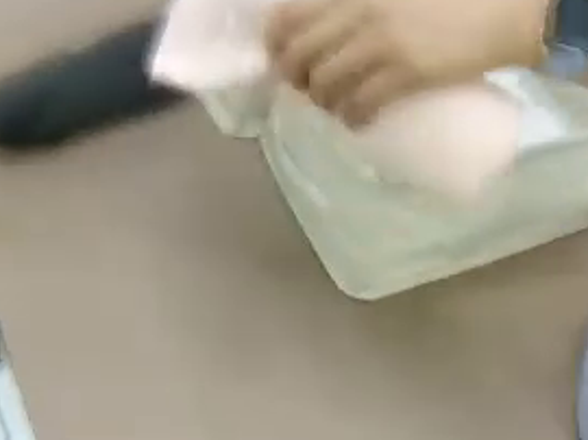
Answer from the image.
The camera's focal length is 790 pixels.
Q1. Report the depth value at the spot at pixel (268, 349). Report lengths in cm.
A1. 62.9 centimetres

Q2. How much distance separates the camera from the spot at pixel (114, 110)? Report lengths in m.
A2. 0.769 metres

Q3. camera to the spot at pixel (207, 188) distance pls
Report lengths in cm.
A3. 74.0 centimetres

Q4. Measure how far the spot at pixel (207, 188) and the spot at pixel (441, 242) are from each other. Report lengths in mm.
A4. 230 millimetres

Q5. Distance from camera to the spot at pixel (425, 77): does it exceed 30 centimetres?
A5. Yes

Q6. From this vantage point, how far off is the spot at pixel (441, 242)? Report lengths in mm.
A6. 636 millimetres

